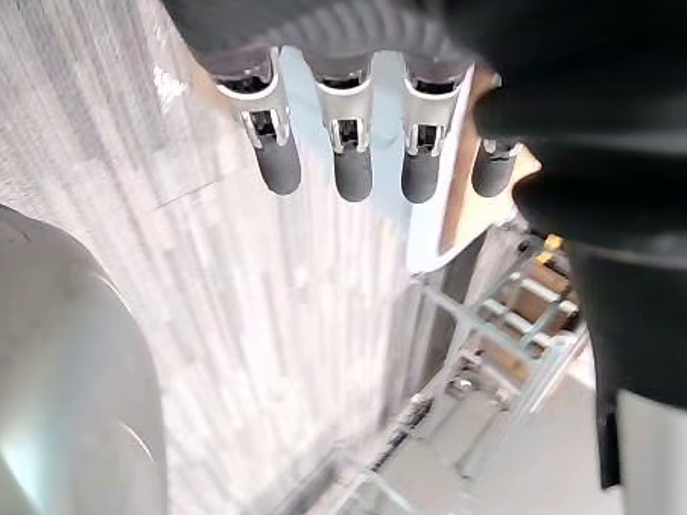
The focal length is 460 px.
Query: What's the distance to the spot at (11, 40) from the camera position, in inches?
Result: 24 inches
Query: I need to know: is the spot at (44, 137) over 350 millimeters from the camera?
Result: yes
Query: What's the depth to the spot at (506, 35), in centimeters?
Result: 6 centimeters
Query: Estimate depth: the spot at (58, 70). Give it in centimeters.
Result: 66 centimeters
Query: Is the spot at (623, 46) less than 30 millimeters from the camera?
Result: no
